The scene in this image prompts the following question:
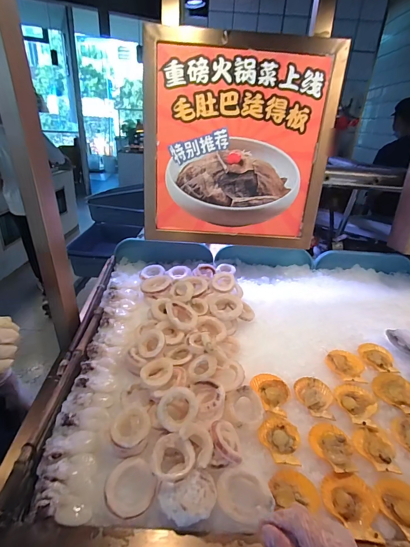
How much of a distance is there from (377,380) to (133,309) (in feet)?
1.537

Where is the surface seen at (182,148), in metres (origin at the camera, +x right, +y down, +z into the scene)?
(-0.042, -0.234, 0.576)

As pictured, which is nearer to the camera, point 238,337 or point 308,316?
point 238,337

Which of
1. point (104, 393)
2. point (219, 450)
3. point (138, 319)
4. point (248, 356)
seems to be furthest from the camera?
point (138, 319)

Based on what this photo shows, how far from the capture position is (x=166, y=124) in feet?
1.838

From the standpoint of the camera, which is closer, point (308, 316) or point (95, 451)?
point (95, 451)

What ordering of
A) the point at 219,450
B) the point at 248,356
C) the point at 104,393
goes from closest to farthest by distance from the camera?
the point at 219,450 < the point at 104,393 < the point at 248,356

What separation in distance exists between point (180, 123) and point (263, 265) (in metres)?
0.386

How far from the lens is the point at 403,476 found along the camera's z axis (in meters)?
0.418

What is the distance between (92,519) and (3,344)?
0.237m

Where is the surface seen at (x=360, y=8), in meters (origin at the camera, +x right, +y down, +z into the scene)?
(0.894, -1.524, 1.761)

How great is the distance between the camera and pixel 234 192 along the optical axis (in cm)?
60.9

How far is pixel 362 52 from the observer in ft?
6.039

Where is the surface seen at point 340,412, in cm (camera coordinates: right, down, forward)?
(21.4, 21.9, 48.5)

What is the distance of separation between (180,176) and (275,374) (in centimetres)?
40.6

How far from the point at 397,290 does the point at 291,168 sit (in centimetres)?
39.1

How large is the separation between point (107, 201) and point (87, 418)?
1845 millimetres

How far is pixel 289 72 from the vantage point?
530 millimetres

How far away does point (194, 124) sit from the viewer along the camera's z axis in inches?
22.09

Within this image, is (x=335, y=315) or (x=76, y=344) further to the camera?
(x=335, y=315)

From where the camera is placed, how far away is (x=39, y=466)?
400 mm

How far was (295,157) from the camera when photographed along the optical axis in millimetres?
587

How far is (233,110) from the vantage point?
1.814 feet
